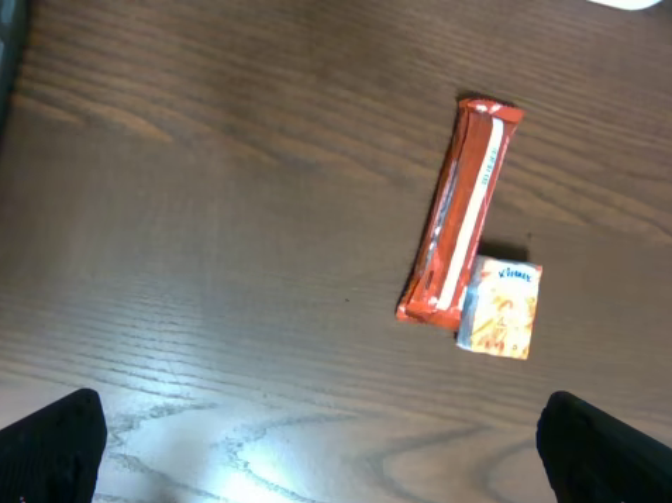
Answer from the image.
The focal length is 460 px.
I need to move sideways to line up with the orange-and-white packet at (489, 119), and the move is 5 inches to the right.
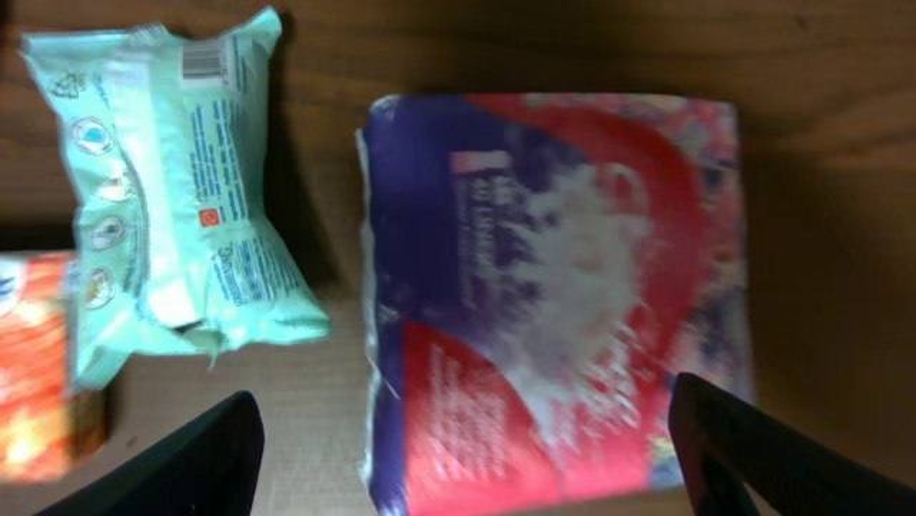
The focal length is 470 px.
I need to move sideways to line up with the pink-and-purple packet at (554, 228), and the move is 1 inch to the right.
